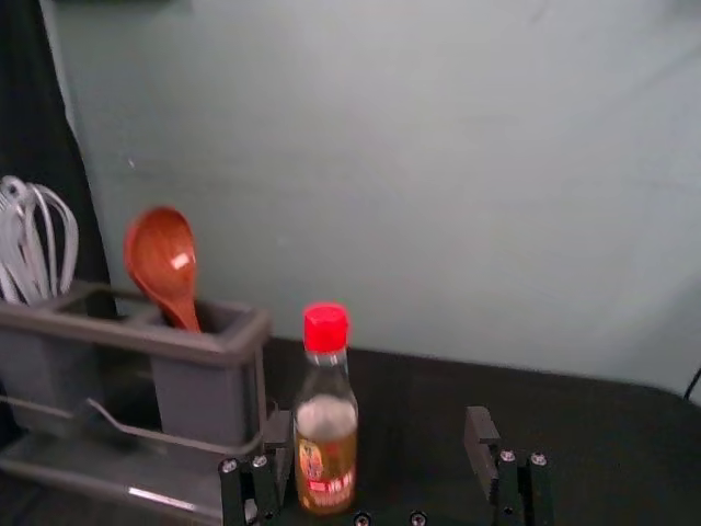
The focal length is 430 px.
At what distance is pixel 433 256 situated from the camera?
2.693 feet

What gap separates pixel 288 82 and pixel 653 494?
2.454 feet

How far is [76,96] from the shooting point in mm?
850

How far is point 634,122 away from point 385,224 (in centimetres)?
43.6

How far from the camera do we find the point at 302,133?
30.97 inches

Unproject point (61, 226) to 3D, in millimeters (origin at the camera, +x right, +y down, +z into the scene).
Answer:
(-595, -78, 883)

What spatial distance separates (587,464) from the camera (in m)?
0.39

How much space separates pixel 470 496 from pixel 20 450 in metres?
0.39

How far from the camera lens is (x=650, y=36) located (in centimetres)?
63.4

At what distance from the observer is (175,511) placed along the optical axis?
0.33m

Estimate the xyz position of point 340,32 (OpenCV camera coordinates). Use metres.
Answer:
(-0.016, -0.387, 0.715)

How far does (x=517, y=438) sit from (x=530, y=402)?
6.1 cm

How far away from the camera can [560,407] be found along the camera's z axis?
0.46 meters

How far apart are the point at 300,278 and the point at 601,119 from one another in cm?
60.5

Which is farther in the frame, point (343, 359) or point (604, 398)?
point (604, 398)

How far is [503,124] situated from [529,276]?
0.28 meters

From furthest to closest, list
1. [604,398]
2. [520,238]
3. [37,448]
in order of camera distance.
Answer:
[520,238]
[604,398]
[37,448]

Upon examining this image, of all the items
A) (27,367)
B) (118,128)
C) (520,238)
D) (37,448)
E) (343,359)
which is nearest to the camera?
(343,359)

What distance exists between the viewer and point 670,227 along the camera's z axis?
719 millimetres

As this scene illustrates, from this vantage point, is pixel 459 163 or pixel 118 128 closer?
pixel 459 163

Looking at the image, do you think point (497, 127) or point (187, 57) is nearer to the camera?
point (497, 127)

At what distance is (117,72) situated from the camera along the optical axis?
0.81 m

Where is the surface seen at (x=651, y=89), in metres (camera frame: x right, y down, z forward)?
(0.463, -0.269, 0.657)
